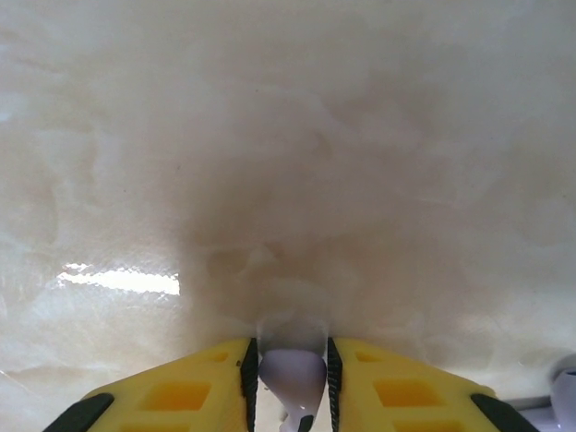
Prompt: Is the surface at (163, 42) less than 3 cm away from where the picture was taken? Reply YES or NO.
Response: NO.

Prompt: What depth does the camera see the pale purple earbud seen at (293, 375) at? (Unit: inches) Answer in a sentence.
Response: The distance from the camera to the pale purple earbud seen at (293, 375) is 3.4 in.

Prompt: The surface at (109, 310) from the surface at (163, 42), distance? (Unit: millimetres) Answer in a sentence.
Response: In the real scene, the surface at (109, 310) and the surface at (163, 42) are separated by 63 mm, point to point.

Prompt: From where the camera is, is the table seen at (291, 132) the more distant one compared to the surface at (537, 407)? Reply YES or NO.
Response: NO.

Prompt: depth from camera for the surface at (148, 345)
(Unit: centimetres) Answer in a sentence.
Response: The distance between the lens and the surface at (148, 345) is 9.2 cm.

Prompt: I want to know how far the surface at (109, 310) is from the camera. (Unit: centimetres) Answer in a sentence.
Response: The distance between the lens and the surface at (109, 310) is 8.8 cm.

